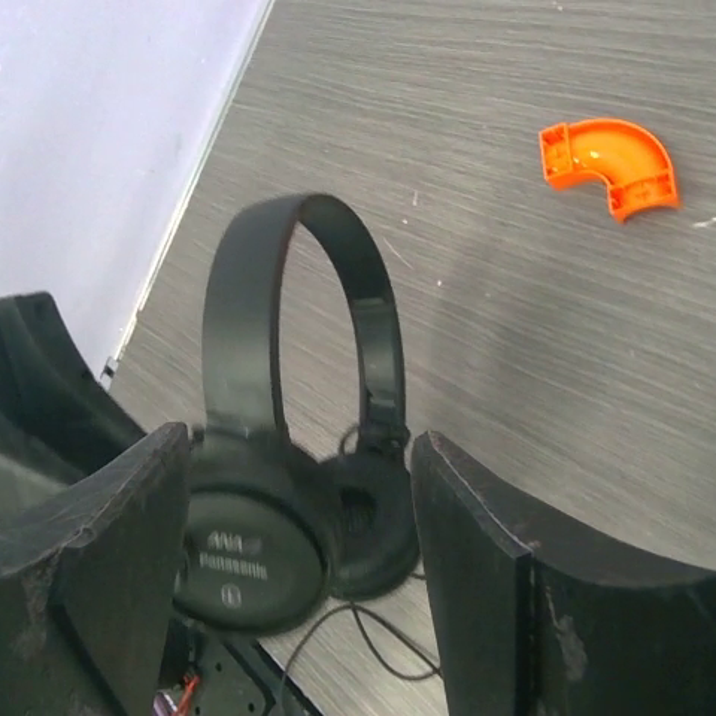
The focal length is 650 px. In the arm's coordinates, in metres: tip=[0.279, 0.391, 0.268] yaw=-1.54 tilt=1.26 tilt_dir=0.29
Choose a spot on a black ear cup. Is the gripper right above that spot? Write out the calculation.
Black ear cup: pixel (264, 507)
Where the gripper would land: (607, 508)
Offset right in the picture ≈ -0.040 m
Offset up in the picture ≈ -0.010 m
Picture right, in the arm's axes = (cos(yaw), sin(yaw)) = (cos(-1.54), sin(-1.54)) = (0.031, -1.000)
Picture up, in the arm's axes = (-sin(yaw), cos(yaw)) = (1.000, 0.031)
Move = offset right · picture right + offset up · picture up = -0.040 · (0.031, -1.000) + (-0.010) · (1.000, 0.031) = (-0.011, 0.040) m
New position = tip + move = (0.279, 0.391) + (-0.011, 0.040) = (0.268, 0.431) m
Distance to move = √((-0.011)² + 0.040²) = 0.041 m
Lined up (within 0.02 m)? 0.041 ≥ 0.02, so no
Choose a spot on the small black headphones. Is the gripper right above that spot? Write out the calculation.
Small black headphones: pixel (299, 536)
Where the gripper would land: (607, 508)
Offset right in the picture ≈ -0.036 m
Offset up in the picture ≈ -0.018 m
Picture right, in the arm's axes = (cos(yaw), sin(yaw)) = (cos(-1.54), sin(-1.54)) = (0.031, -1.000)
Picture up, in the arm's axes = (-sin(yaw), cos(yaw)) = (1.000, 0.031)
Move = offset right · picture right + offset up · picture up = -0.036 · (0.031, -1.000) + (-0.018) · (1.000, 0.031) = (-0.019, 0.035) m
New position = tip + move = (0.279, 0.391) + (-0.019, 0.035) = (0.260, 0.426) m
Distance to move = √((-0.019)² + 0.035²) = 0.040 m
Lined up (within 0.02 m)? 0.040 ≥ 0.02, so no
